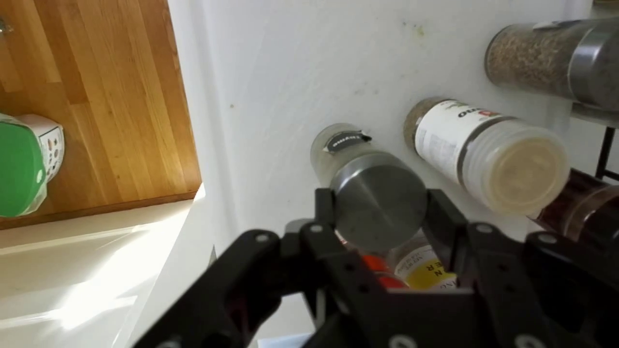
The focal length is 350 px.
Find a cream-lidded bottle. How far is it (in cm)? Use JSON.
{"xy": [517, 166], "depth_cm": 16.3}
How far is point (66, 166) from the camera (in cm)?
119.5
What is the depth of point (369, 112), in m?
0.25
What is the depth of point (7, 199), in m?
0.99
